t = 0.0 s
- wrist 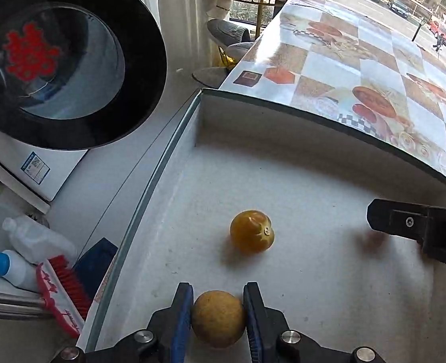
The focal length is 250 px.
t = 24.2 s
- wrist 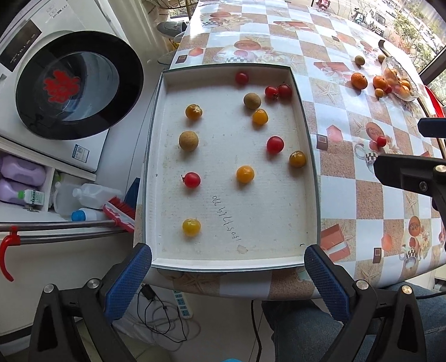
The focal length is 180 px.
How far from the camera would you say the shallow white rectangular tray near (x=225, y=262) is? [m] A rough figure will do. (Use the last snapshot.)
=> 0.21 m
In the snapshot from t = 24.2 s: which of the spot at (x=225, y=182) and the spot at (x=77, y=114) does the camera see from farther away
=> The spot at (x=77, y=114)
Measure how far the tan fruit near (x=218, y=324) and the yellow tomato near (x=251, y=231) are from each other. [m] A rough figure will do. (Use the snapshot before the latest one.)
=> 0.05 m
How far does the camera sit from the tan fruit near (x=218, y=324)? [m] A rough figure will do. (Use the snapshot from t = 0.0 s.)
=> 0.09 m
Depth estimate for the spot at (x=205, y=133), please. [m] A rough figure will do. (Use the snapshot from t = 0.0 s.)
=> 0.18 m
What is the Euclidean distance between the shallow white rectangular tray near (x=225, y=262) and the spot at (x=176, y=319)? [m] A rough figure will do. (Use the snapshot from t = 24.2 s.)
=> 0.77 m
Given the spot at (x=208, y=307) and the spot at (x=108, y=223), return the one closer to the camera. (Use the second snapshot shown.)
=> The spot at (x=108, y=223)
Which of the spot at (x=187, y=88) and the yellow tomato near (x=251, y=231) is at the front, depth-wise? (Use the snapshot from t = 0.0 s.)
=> The yellow tomato near (x=251, y=231)
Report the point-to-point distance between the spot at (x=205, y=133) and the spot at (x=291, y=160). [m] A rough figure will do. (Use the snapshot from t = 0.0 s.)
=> 0.06 m
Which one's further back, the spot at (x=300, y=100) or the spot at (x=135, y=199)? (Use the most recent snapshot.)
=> The spot at (x=135, y=199)
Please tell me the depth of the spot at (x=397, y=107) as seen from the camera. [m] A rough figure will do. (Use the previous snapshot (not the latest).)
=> 0.22 m
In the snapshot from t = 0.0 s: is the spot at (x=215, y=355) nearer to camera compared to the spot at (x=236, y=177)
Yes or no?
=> Yes
